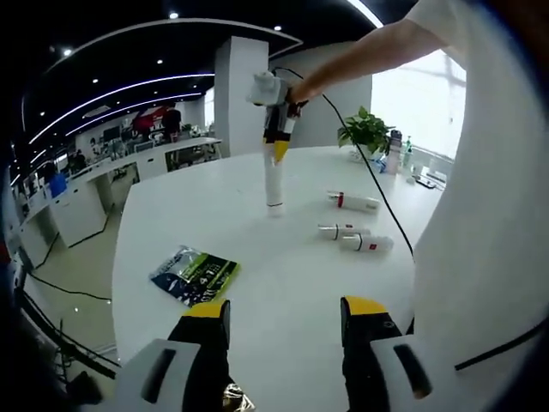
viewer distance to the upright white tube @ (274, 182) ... 42.2 cm
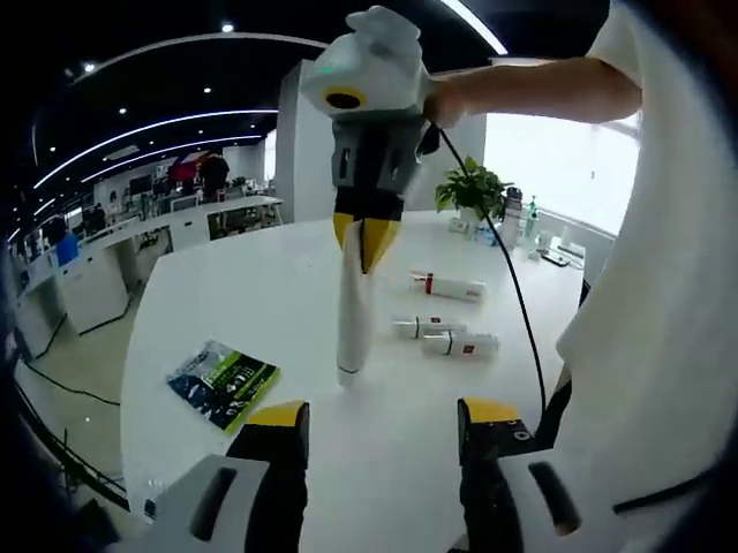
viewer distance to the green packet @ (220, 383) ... 25.5 cm
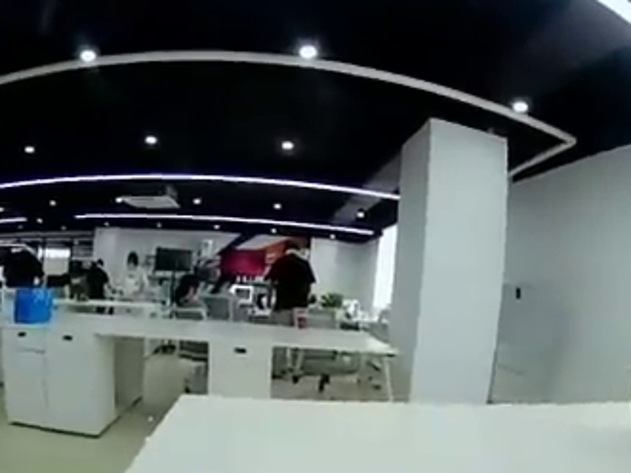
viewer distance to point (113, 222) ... 542.0 cm
